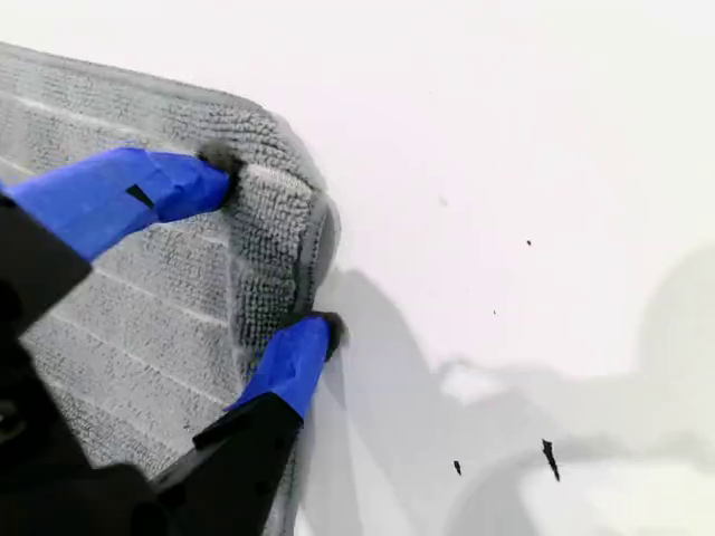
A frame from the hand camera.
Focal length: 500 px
How far from the camera would you say point (642, 64) is? A rough figure will do.
=> 9 cm
how far is point (541, 306) from point (583, 513) in real life
A rough figure will do.
=> 5 cm
Which sits closer to the camera, point (600, 86) or point (486, 466), in this frame?
=> point (600, 86)
